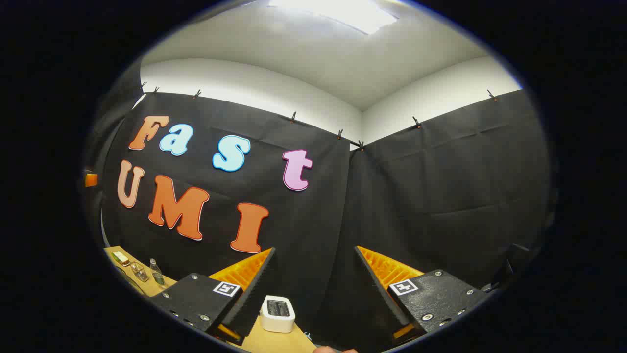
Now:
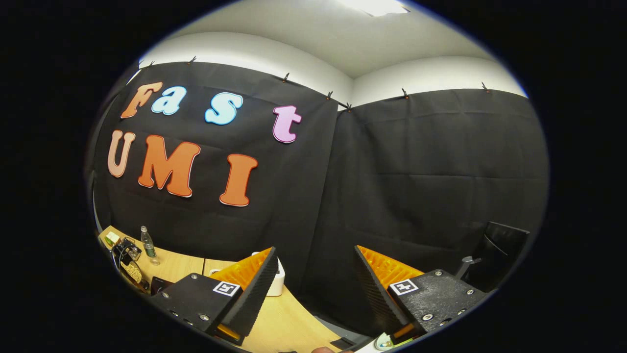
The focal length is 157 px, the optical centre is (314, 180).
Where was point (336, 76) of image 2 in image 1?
[345, 110]
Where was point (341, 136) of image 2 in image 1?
[356, 177]
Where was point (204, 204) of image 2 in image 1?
[215, 248]
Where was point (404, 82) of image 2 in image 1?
[413, 108]
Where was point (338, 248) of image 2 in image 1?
[356, 294]
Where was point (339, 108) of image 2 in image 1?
[351, 147]
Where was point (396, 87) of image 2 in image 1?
[406, 115]
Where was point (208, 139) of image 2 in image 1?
[217, 187]
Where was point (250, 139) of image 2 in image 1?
[259, 187]
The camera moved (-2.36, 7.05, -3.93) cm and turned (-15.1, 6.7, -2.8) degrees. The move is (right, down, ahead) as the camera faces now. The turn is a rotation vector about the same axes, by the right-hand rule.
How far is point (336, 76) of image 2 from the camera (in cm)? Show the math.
Match in image 1: (345, 110)
Lens distortion: too large to triangulate
Depth by eye ≈ 180.1 cm
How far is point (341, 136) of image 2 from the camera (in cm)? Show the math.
Match in image 1: (356, 177)
Lens distortion: too large to triangulate
Depth by eye ≈ 101.9 cm
